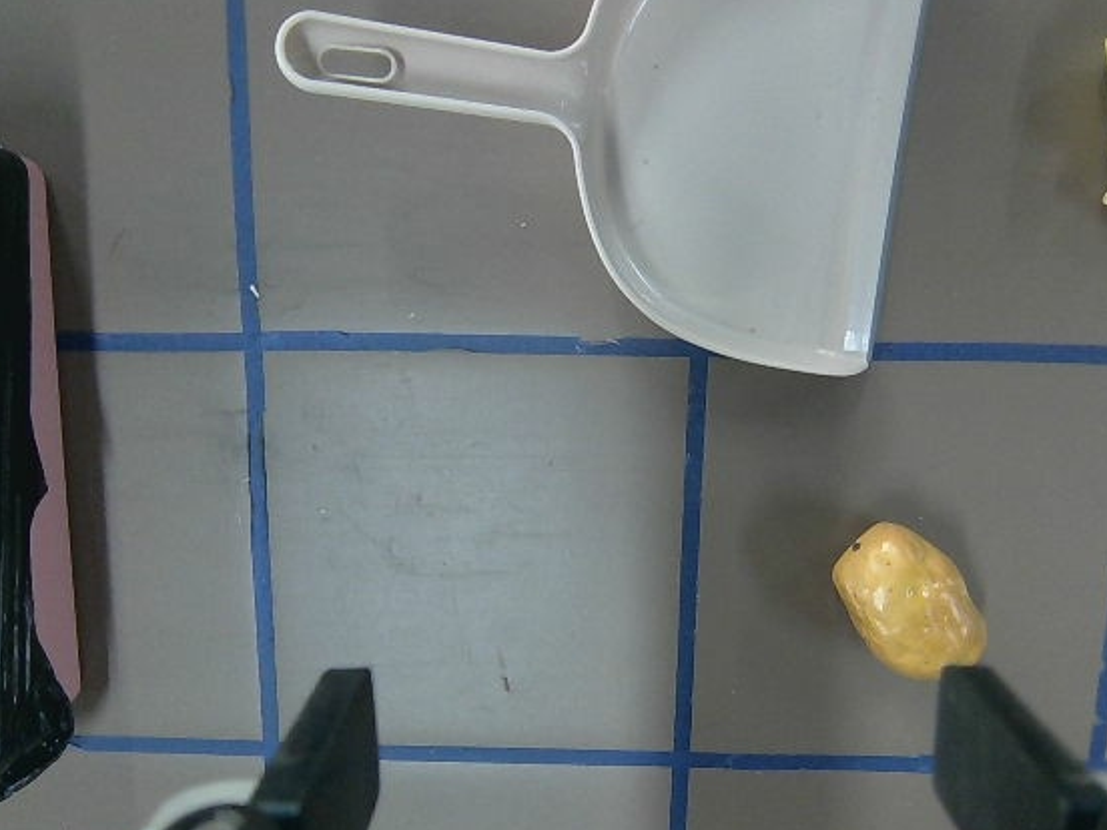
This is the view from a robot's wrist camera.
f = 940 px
Operator: Does the dustpan handle at <341, 57> measure less than 4.1 centimeters from side to side? Yes or no?
Robot: yes
Operator: What's the real length of the dustpan handle at <341, 57>, longest dimension?
Robot: 14.3 centimeters
